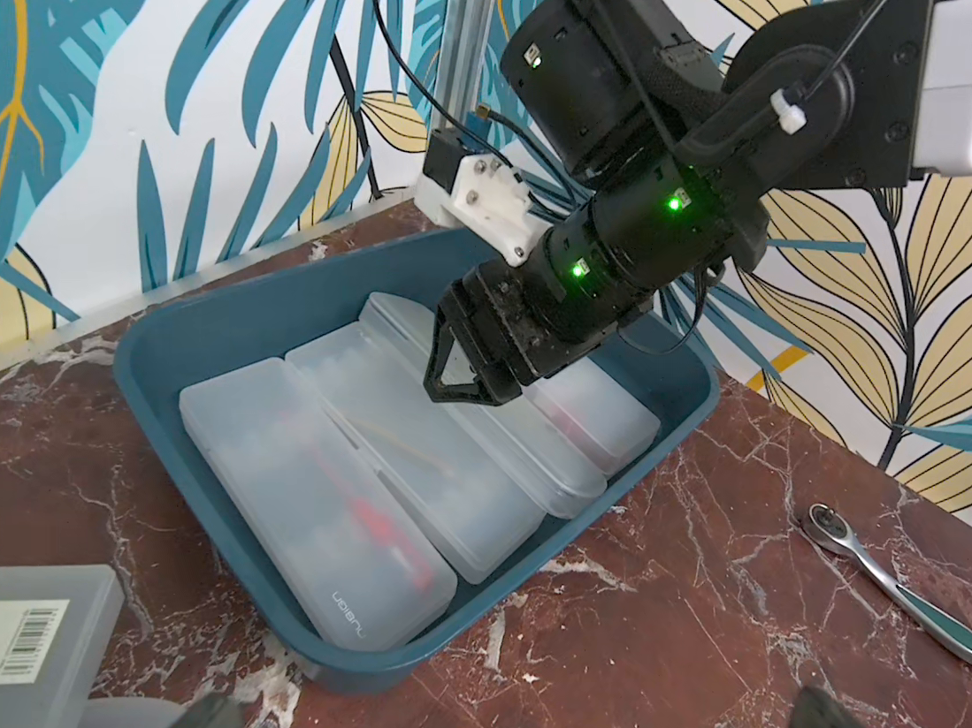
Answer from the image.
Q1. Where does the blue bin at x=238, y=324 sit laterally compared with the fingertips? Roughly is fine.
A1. left 7 inches

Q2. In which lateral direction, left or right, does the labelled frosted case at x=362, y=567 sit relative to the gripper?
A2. left

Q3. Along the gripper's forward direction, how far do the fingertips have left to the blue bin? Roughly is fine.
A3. about 12 inches

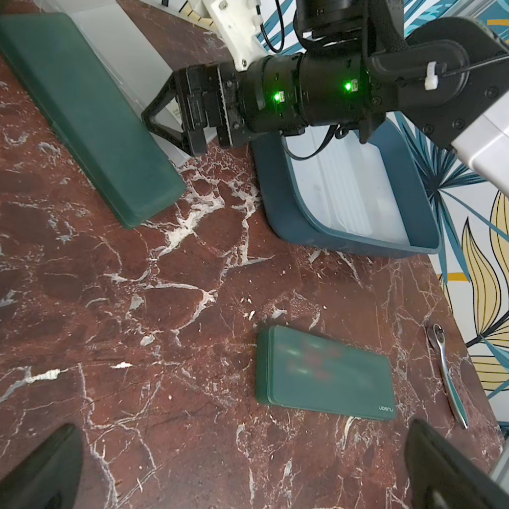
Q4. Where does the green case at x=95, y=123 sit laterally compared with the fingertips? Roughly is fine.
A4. left 5 inches

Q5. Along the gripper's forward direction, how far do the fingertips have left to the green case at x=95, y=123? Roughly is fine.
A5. about 10 inches

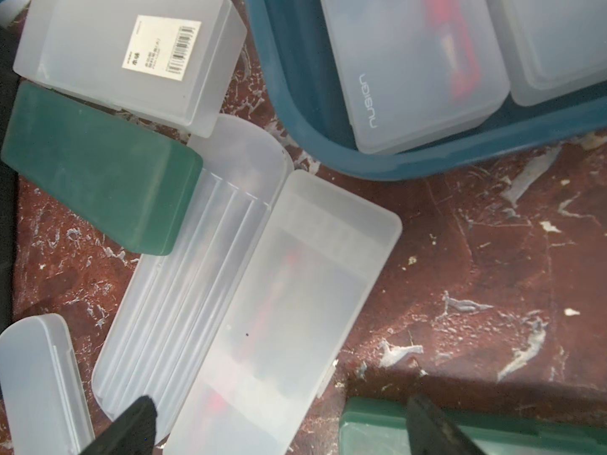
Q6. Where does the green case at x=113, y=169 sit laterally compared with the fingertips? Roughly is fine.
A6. left 4 inches

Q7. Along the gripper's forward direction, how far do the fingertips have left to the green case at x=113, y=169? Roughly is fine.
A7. about 5 inches

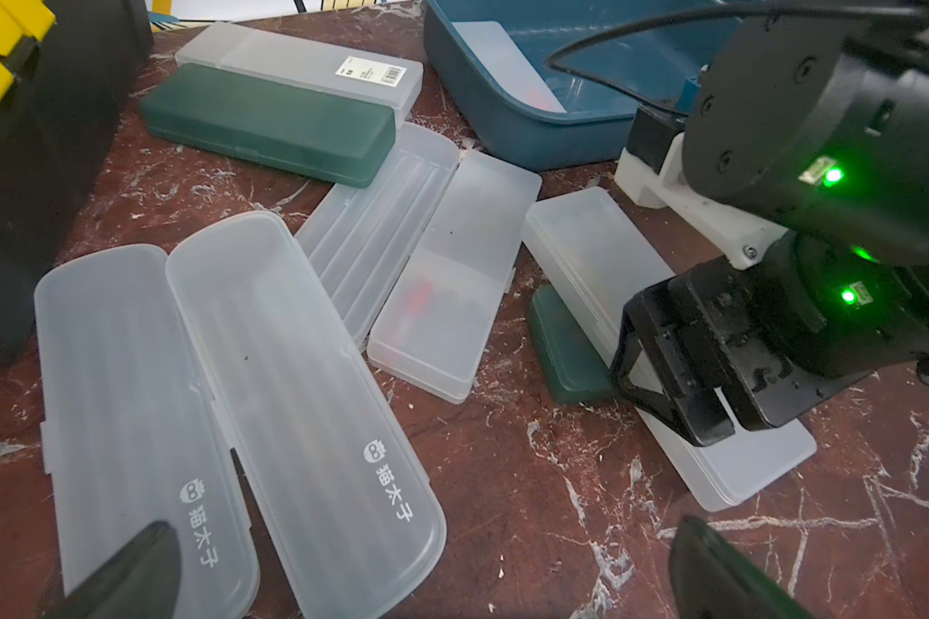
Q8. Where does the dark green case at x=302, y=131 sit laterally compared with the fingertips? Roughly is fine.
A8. left 4 inches

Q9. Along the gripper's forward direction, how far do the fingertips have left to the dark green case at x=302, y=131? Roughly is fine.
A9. about 12 inches

